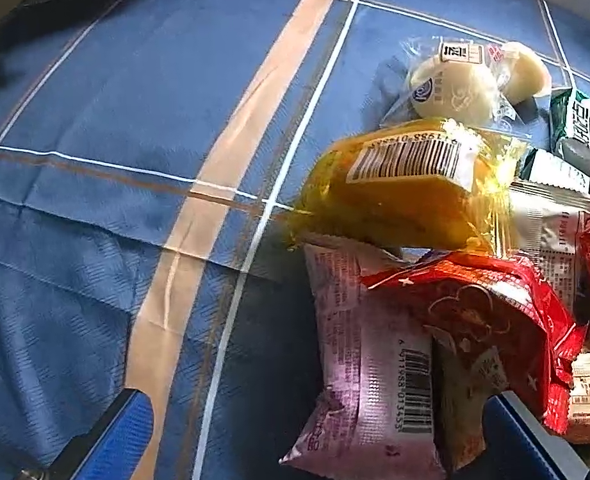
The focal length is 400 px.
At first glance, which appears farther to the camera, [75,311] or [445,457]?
[75,311]

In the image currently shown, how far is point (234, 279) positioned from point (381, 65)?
184mm

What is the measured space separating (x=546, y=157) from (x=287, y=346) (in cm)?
18.3

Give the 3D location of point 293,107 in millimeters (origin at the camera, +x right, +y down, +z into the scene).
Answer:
(-2, -83, 237)

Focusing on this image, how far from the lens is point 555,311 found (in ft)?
0.446

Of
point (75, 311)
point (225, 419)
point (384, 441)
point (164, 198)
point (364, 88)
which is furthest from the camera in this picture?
point (364, 88)

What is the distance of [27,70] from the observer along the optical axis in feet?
0.926

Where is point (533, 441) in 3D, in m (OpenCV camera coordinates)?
(0.059, 0.049, 0.076)

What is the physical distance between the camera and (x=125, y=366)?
0.168m

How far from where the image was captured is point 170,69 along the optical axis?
26.0 centimetres

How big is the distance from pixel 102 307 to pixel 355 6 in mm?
302

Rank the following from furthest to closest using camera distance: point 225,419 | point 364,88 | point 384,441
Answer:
point 364,88 > point 225,419 > point 384,441

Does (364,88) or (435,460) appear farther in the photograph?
(364,88)

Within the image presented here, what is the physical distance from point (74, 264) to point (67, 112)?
131 millimetres

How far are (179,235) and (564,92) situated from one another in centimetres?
27.7

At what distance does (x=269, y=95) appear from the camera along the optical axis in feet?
0.798

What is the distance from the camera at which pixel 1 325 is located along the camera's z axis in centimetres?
17.7

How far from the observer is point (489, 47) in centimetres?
20.3

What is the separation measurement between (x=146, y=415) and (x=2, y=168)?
23.6cm

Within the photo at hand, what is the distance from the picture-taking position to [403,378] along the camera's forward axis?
133 mm

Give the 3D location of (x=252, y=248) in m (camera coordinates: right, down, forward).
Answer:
(-0.021, 0.004, 0.195)

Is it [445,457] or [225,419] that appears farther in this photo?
[225,419]

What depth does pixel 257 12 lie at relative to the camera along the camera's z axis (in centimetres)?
29.2
